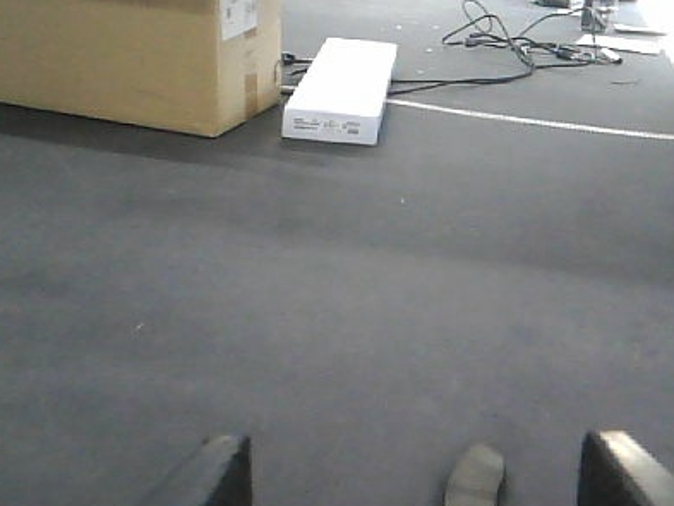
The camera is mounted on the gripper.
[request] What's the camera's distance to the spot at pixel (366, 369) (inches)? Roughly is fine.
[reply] 27
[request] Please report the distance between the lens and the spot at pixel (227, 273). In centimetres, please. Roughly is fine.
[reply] 83
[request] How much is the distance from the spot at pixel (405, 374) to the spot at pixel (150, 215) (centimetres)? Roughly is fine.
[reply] 41
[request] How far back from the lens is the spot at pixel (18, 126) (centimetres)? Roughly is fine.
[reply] 123
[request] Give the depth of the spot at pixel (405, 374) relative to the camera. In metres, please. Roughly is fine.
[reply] 0.68
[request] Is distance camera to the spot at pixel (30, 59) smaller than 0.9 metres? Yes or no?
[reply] no
